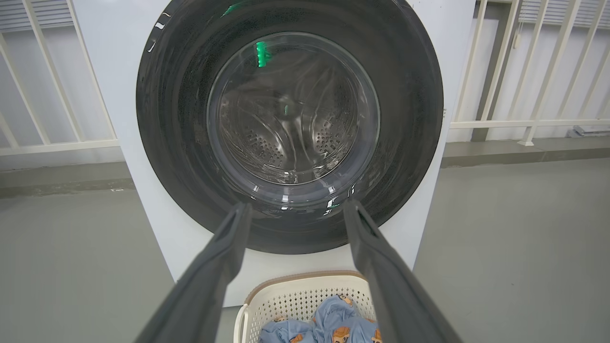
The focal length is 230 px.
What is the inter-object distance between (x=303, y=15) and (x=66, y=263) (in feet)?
3.293

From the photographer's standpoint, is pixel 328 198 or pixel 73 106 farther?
pixel 73 106

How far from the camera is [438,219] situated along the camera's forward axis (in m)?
0.884

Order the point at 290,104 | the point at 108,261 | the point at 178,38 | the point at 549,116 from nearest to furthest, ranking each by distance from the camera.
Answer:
1. the point at 178,38
2. the point at 290,104
3. the point at 108,261
4. the point at 549,116

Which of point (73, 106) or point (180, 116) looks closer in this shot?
point (180, 116)

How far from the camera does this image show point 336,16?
0.311 m

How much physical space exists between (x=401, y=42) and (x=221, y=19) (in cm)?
24.5

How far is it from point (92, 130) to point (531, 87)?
2406mm

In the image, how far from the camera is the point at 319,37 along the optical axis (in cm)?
33.3

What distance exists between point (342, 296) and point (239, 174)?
358 millimetres

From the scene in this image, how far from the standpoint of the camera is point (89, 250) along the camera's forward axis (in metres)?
0.768

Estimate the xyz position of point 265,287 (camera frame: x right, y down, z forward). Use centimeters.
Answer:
(-8.2, 25.8, 49.6)

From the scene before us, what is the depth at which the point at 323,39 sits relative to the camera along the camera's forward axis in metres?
0.334

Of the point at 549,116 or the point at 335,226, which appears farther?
the point at 549,116

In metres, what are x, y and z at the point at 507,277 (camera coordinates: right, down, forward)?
(0.577, 0.314, 0.639)

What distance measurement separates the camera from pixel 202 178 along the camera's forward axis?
397 mm

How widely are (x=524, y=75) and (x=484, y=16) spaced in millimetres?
403

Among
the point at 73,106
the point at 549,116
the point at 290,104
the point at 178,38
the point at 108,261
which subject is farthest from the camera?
the point at 549,116

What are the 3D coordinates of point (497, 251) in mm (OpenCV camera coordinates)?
(619, 271, 728)

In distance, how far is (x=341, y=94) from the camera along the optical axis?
40.9 cm

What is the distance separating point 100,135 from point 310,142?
1296mm

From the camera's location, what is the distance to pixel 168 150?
1.195 feet

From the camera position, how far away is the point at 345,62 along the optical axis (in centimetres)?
36.1
